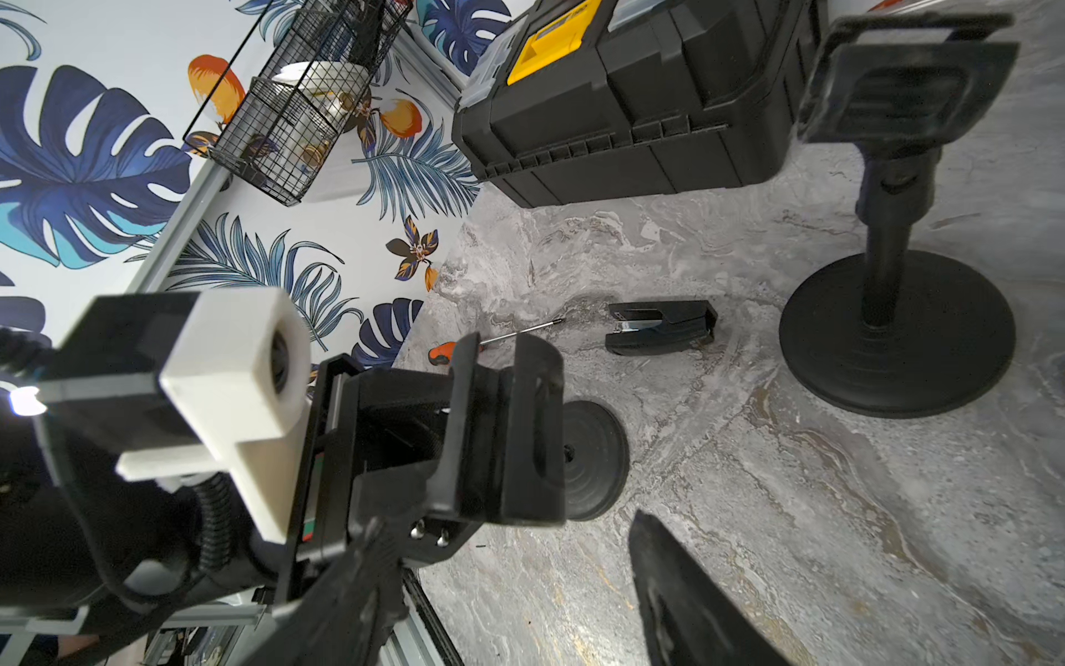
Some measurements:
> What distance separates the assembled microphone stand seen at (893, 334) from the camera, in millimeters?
It's about 245 millimeters away.
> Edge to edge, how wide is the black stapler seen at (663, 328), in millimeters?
My estimate is 49 millimeters.
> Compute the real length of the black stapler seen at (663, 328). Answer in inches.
Somewhere around 4 inches.
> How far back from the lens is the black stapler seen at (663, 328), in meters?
It's 0.35 meters away.
